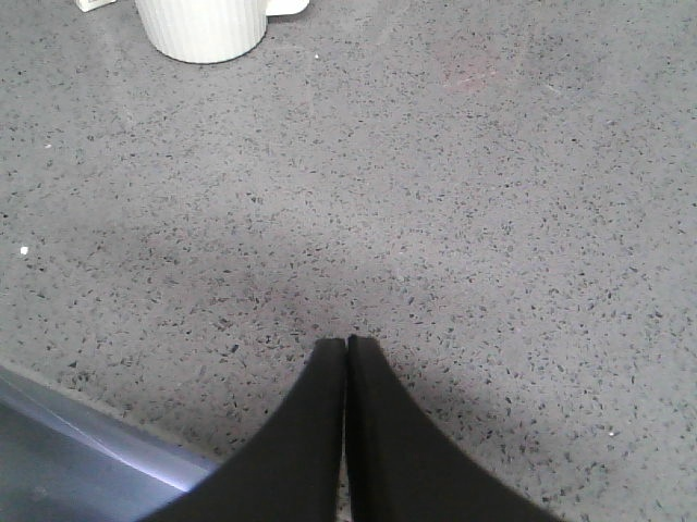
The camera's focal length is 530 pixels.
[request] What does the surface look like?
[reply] It is a grey surface with dark speckles, like a stone countertop.
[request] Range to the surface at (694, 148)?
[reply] 30.8 centimetres
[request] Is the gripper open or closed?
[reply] It looks closed
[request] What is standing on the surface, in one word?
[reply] Cup
